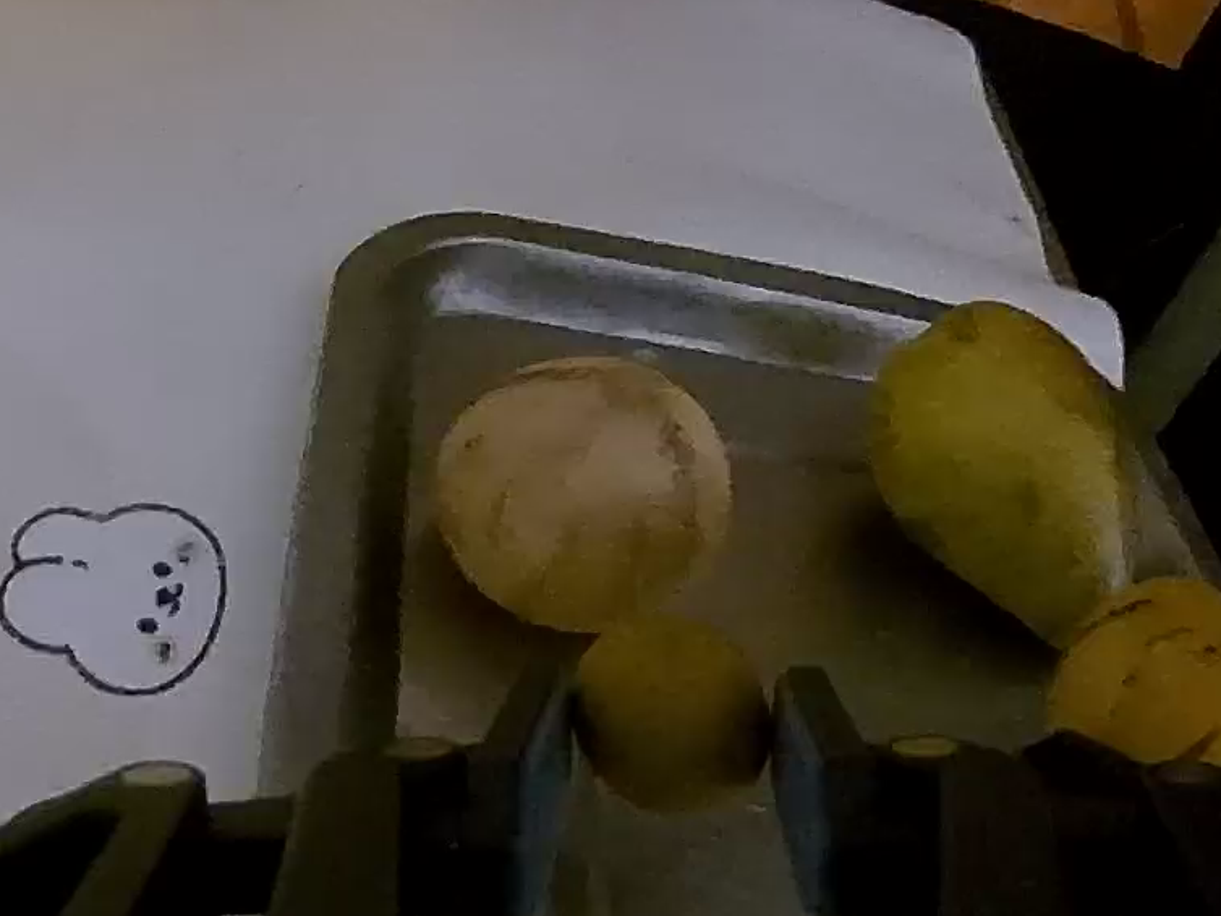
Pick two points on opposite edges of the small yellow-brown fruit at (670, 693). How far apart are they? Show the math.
True size ≈ 2.4 cm
Opposite edges: (661, 614), (685, 810)
Size in the image = √((685 − 661)² + (810 − 614)²) = 197 px
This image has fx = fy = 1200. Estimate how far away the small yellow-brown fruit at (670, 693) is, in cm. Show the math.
Depth = focal length × true size / size in the image = 1200 × 2.4 / 197 = 14.6 cm
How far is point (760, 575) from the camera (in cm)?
24.0
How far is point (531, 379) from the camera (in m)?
0.205
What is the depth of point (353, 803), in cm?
8.8
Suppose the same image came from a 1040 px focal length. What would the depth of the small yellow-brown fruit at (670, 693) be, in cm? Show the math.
Depth = focal length × true size / size in the image = 1040 × 2.4 / 197 = 12.7 cm
